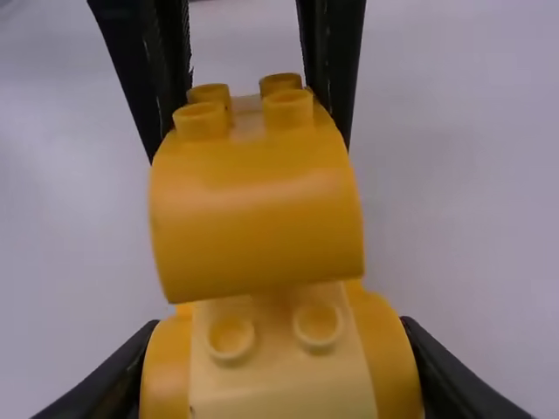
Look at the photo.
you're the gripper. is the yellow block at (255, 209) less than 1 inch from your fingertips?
no
